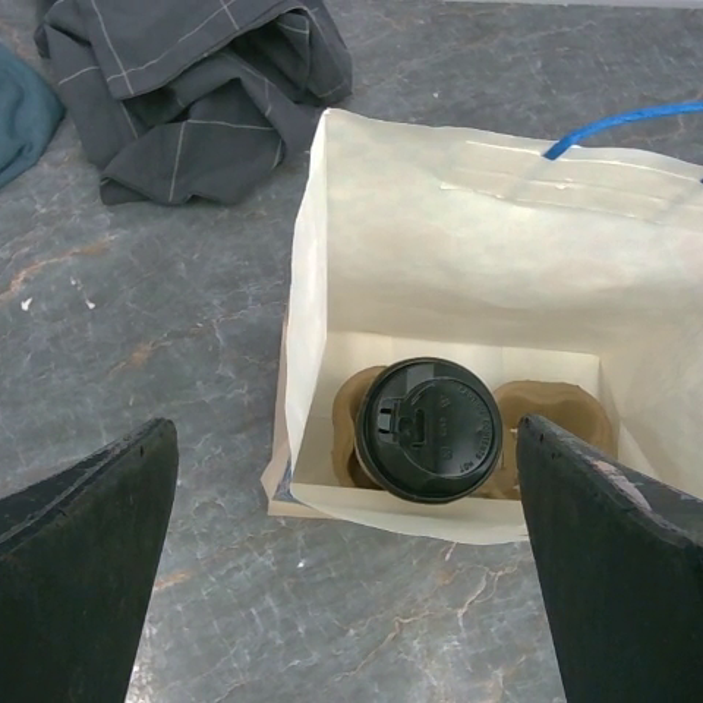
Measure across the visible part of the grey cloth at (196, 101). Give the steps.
True span: about 22.9 cm
Edge pixels: (63, 101), (336, 101)
Span in pixels = 336 - 63 = 273 px
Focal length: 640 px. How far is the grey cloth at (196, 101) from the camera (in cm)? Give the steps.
Depth = focal length * true span / span in pixels = 640 * 22.9 / 273 = 53.7 cm
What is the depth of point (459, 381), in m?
0.38
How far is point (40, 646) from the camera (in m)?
0.08
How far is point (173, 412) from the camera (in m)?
0.48
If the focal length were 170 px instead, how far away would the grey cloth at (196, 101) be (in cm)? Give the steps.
Depth = focal length * true span / span in pixels = 170 * 22.9 / 273 = 14.3 cm
